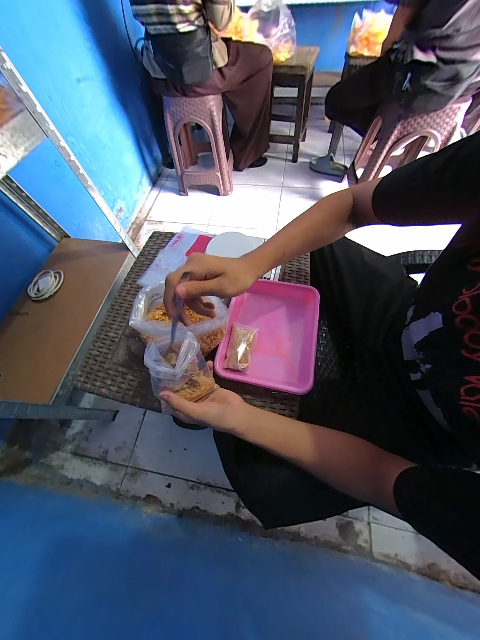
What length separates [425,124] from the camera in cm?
84.7

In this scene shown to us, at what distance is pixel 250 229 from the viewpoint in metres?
1.198

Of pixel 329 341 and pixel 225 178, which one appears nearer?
pixel 329 341

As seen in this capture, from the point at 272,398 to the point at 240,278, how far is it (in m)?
0.240

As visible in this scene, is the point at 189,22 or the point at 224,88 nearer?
the point at 189,22

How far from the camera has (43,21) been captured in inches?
28.67

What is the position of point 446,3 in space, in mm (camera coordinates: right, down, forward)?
(597, -917, 605)

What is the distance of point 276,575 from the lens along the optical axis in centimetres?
46.4

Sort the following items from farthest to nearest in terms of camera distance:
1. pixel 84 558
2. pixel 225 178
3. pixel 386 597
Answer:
pixel 225 178, pixel 386 597, pixel 84 558

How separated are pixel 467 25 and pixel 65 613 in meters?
1.641

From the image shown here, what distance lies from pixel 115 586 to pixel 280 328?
21.47 inches

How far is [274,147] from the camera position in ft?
4.560

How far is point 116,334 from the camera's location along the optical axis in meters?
0.456

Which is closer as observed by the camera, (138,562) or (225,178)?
(138,562)

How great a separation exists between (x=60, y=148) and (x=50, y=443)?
936 millimetres

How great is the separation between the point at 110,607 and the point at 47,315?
0.713m

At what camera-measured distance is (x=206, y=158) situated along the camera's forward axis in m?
1.460

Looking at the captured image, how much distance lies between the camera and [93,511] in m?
0.587

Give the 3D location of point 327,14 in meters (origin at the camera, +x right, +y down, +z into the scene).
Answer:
(0.458, -1.602, 1.096)

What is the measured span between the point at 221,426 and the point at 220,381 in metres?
0.104

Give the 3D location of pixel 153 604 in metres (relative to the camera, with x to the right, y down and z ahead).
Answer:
(-0.143, 0.471, 0.346)

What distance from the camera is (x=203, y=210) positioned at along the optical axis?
1.228 m

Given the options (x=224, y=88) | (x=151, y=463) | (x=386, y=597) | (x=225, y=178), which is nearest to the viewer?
(x=386, y=597)
